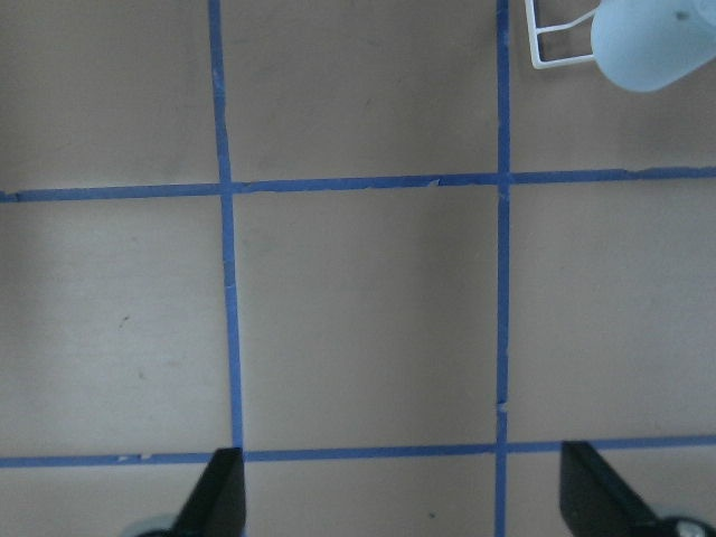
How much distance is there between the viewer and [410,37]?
432mm

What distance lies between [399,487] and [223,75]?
1.295ft

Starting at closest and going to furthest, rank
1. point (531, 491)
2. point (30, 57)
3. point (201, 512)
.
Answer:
point (201, 512) → point (30, 57) → point (531, 491)

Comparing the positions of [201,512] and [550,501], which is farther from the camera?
[550,501]

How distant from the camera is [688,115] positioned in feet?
1.442

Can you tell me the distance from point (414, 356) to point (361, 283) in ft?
0.264

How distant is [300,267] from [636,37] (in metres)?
0.296

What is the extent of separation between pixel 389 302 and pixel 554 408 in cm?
17.8

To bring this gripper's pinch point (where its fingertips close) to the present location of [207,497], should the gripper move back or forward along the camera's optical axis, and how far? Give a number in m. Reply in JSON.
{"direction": "back", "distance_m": 0.042}

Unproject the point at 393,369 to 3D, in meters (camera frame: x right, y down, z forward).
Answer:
(0.029, 0.090, 0.465)

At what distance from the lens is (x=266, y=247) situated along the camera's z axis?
0.452 metres

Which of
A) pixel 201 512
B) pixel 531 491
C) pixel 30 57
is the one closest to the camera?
pixel 201 512

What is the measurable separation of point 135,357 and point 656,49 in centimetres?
45.9

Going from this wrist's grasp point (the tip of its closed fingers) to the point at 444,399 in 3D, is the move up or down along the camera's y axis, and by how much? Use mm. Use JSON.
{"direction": "down", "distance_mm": 61}

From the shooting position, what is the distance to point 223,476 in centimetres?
12.8

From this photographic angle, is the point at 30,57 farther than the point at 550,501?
No

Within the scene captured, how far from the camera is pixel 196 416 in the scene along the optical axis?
0.470 m

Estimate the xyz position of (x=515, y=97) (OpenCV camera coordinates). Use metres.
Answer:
(0.130, -0.144, 0.438)

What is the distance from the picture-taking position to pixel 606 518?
4.62 inches

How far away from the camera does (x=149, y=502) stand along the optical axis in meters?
0.479

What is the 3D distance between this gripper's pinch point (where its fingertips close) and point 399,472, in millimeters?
342

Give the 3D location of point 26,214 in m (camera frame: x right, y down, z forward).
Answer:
(-0.289, -0.047, 0.448)

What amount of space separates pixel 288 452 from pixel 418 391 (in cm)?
13.2

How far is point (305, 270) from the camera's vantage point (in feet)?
1.492

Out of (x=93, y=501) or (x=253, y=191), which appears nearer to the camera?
(x=253, y=191)

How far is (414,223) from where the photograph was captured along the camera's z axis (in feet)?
1.476

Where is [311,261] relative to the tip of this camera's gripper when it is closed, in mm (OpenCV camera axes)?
(-54, -64, 294)
